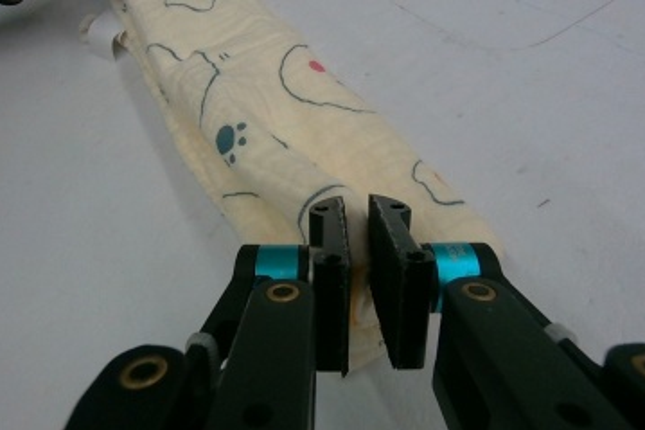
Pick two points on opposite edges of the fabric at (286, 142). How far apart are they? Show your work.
True size ≈ 7.4 cm
Opposite edges: (216, 203), (347, 90)
Size in pixels = √((347 - 216)² + (203 - 90)²) = 173 px
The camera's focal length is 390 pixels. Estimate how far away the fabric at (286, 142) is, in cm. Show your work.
Depth = focal length · true size / size in pixels = 390 · 7.4 / 173 = 16.7 cm
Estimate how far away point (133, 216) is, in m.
0.17
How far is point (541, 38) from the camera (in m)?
0.17
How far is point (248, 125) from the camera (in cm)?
16.1
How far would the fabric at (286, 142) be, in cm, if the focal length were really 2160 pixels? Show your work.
Depth = focal length · true size / size in pixels = 2160 · 7.4 / 173 = 92.4 cm
